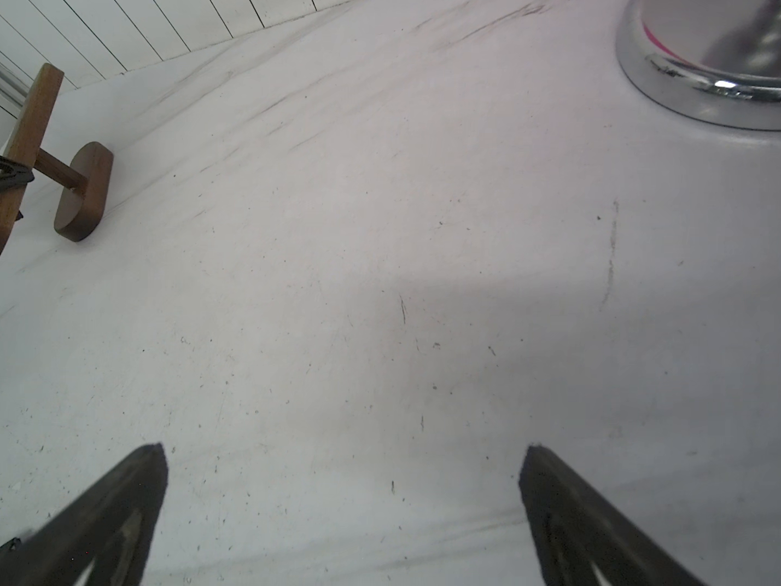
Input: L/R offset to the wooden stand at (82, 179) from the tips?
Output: 28.9cm left
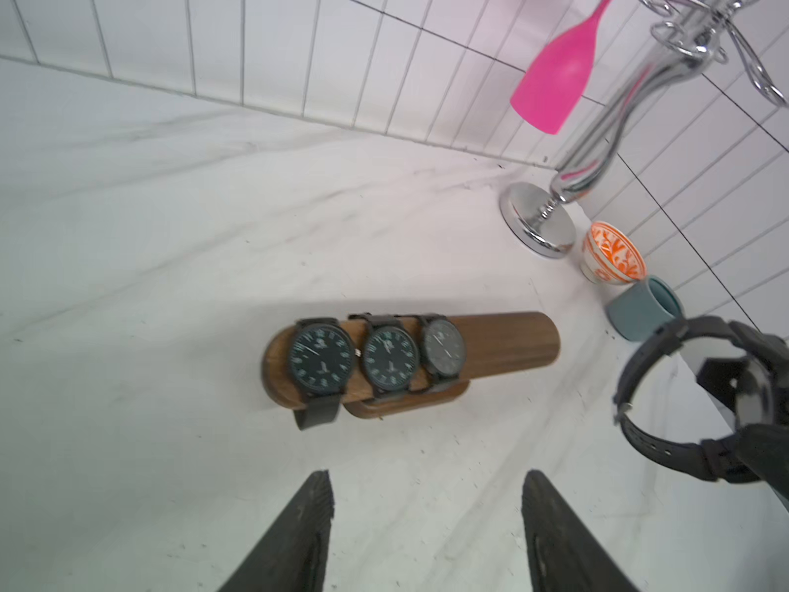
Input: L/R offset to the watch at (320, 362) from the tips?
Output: 5.6cm left
